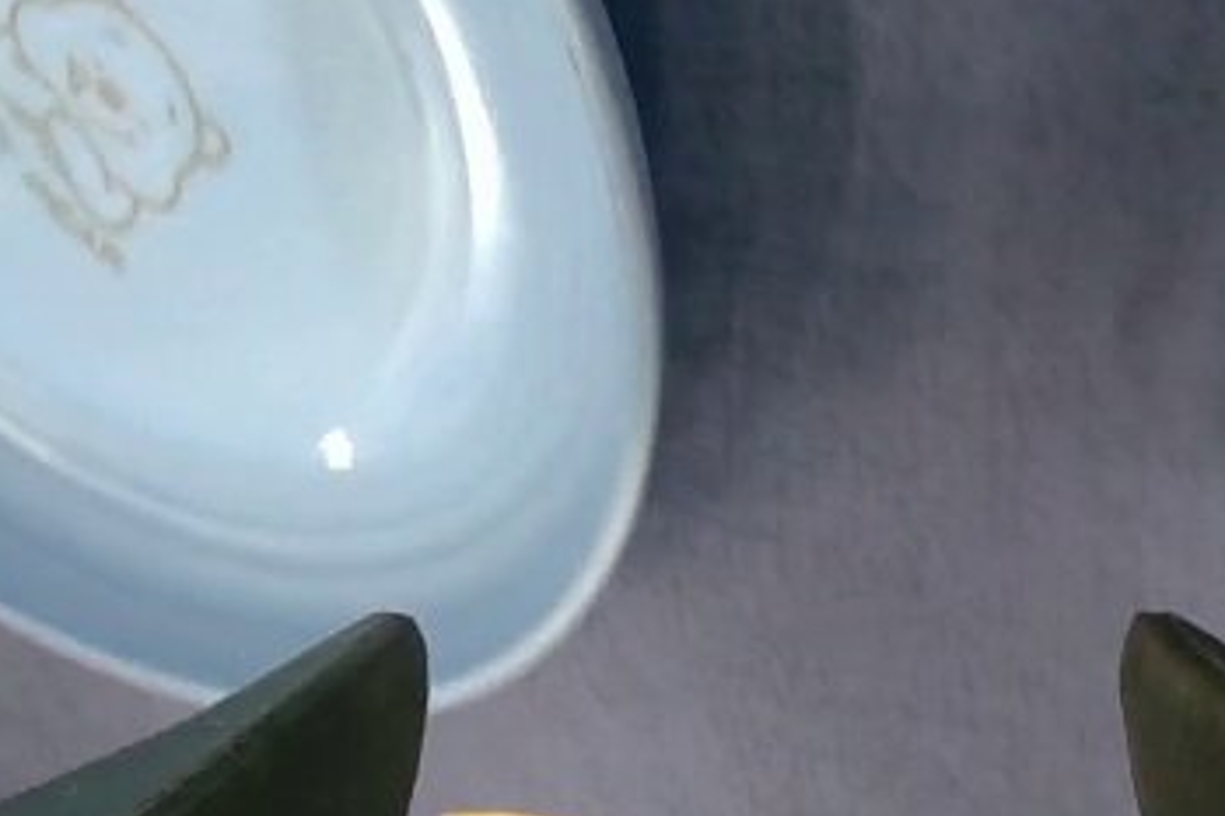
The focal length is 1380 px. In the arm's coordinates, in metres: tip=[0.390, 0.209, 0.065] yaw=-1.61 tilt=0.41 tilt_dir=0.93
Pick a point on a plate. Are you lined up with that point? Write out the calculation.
Plate: at (169, 250)
Going straight down, the gripper lands at: (880, 423)
Gap right in the picture ≈ -0.110 m
Gap up in the picture ≈ 0.006 m
Picture right, in the arm's axes = (cos(yaw), sin(yaw)) = (cos(-1.61), sin(-1.61)) = (-0.039, -0.999)
Picture up, in the arm's axes = (-sin(yaw), cos(yaw)) = (0.999, -0.039)
Move = gap right × picture right + gap up × picture up = -0.110 × (-0.039, -0.999) + 0.006 × (0.999, -0.039) = (0.010, 0.110) m
New position = tip + move = (0.390, 0.209) + (0.010, 0.110) = (0.400, 0.319) m
Length of the move = √(0.010² + 0.110²) = 0.110 m
Lined up (within 0.02 m)? 0.110 ≥ 0.02, so no
